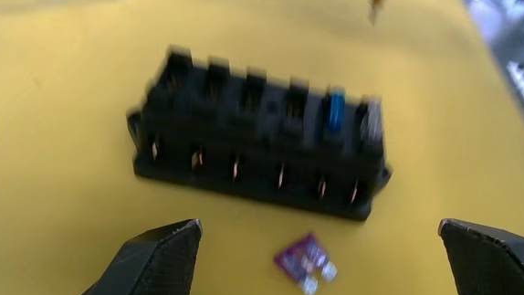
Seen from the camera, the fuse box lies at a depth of 5.0 inches.
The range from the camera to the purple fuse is 5.1 inches.
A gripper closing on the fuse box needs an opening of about 2.0 inches.
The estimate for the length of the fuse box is 3.5 inches.
